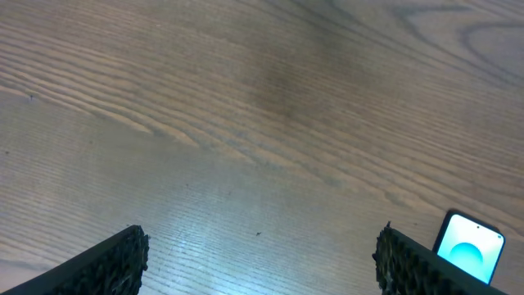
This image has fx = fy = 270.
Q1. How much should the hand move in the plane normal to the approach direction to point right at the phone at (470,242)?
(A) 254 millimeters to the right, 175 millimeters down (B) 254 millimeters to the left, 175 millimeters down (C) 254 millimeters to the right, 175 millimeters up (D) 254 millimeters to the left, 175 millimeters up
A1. (A) 254 millimeters to the right, 175 millimeters down

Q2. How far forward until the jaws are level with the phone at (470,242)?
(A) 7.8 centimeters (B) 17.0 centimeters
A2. (B) 17.0 centimeters

